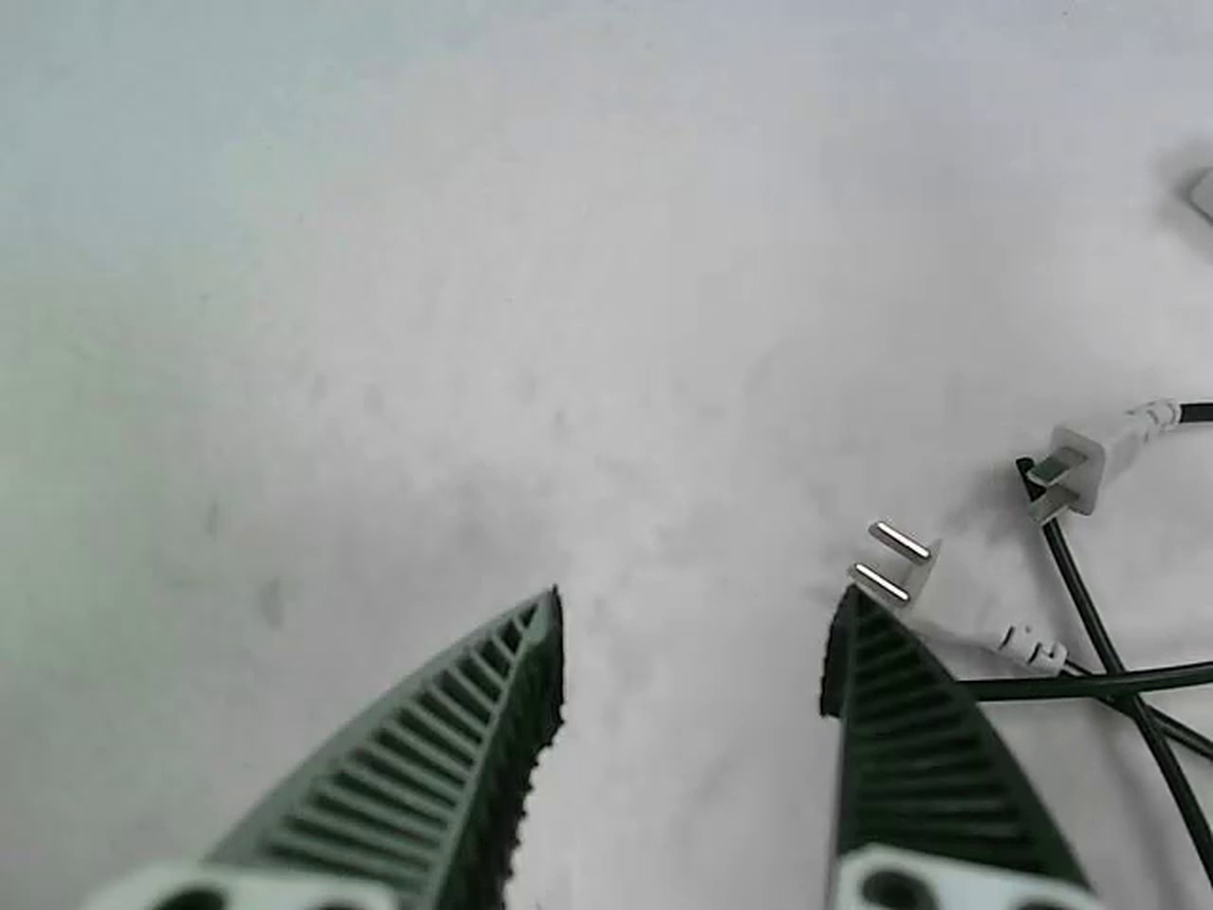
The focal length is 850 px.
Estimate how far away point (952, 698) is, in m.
0.10
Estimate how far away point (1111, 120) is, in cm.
28.6
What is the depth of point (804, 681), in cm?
20.8
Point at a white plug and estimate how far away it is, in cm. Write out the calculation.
Pixel: (933, 592)
Opposite edges: (936, 637), (979, 580)
Span in pixels = sqrt((979 - 936)^2 + (637 - 580)^2) = 71 px
Physical span: about 1.8 cm
Distance from the camera = focal length * physical span / span in pixels = 850 * 1.8 / 71 = 21.5 cm
